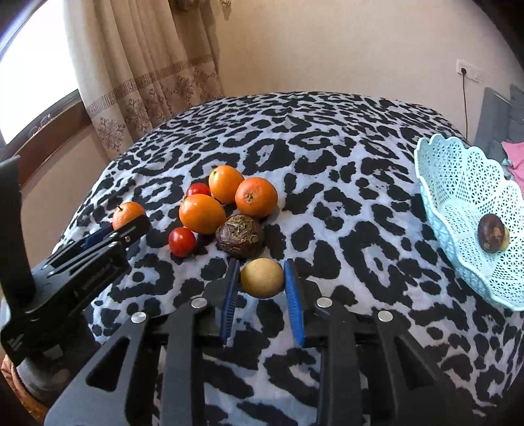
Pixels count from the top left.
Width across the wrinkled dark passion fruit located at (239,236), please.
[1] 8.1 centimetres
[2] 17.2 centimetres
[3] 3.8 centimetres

[3] 3.8 centimetres

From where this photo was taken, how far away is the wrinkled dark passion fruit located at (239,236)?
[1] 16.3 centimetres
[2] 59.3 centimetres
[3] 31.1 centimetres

[1] 16.3 centimetres

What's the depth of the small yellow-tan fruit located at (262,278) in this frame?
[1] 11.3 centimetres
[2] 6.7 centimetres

[1] 11.3 centimetres

